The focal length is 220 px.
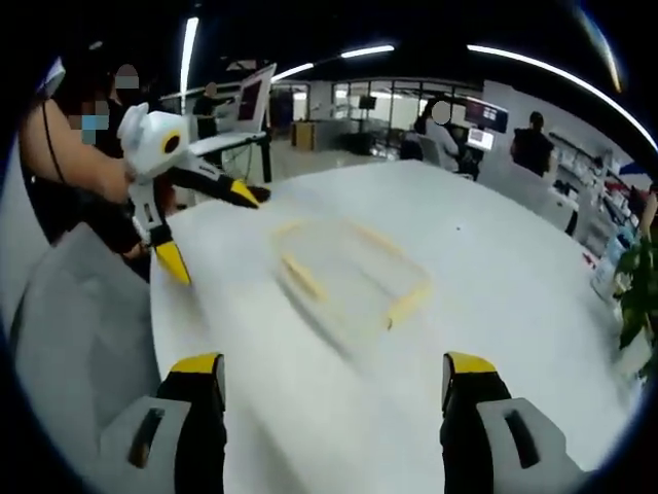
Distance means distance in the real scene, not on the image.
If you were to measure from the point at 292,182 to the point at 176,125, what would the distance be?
0.495 metres

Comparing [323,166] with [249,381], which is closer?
[249,381]

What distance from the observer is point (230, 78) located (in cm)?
354.1

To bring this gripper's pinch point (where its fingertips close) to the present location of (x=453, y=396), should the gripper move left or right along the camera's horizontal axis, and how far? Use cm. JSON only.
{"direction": "right", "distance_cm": 4.0}

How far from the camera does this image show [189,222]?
437 millimetres

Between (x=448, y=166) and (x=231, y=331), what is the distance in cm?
198.7

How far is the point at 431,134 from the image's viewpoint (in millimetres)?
1508

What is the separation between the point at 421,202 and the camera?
1.807ft

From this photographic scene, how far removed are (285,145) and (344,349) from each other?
5.866m

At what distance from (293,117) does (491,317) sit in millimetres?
6062

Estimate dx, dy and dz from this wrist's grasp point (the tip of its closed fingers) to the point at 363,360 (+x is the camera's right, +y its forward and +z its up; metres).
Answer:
(0.022, 0.078, -0.057)

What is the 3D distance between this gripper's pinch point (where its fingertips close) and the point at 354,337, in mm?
110

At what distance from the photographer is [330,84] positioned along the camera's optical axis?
4462 mm

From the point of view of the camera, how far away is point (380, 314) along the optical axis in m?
0.256

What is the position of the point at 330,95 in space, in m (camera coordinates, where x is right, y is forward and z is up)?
(-0.033, 4.602, 4.100)

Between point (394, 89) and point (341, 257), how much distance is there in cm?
568.2

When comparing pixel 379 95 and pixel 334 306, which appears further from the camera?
pixel 379 95

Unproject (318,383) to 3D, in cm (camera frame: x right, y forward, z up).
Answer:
(-1.3, 18.5, -12.7)

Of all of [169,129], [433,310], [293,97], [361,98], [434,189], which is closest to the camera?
[169,129]

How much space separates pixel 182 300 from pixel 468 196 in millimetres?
856

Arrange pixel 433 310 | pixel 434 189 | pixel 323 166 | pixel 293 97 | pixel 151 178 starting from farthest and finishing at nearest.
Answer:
pixel 293 97, pixel 323 166, pixel 434 189, pixel 433 310, pixel 151 178

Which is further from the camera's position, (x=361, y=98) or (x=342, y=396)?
(x=361, y=98)

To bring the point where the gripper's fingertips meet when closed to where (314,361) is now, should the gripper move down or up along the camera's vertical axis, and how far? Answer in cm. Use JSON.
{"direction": "down", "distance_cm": 5.7}

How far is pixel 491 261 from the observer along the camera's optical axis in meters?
0.345

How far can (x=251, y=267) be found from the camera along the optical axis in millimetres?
320

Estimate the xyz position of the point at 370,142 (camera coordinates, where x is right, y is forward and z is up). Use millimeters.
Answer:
(968, 4885, 2744)

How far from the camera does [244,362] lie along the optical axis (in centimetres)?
19.6
